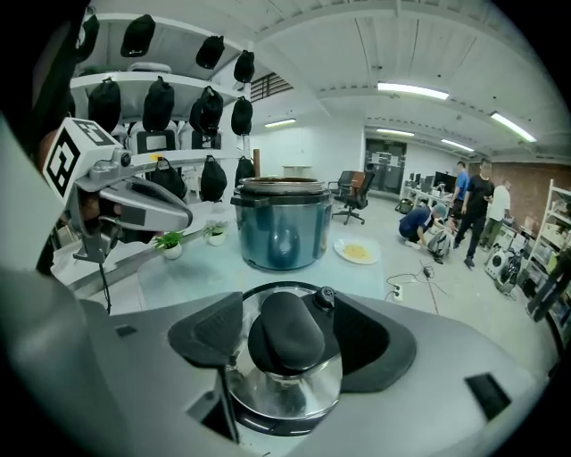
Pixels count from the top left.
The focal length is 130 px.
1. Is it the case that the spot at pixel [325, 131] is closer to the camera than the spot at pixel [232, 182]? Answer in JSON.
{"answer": false}
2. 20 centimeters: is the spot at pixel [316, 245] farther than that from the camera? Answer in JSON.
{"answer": true}
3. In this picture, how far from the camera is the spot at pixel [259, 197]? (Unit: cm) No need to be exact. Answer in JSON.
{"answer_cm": 24}
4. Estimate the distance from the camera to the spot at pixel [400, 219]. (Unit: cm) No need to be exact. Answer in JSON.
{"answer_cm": 272}
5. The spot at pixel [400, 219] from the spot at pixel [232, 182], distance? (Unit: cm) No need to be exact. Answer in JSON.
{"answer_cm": 371}
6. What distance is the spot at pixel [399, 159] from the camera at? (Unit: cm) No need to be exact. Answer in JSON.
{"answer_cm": 378}
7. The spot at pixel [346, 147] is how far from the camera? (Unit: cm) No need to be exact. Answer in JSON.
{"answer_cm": 353}
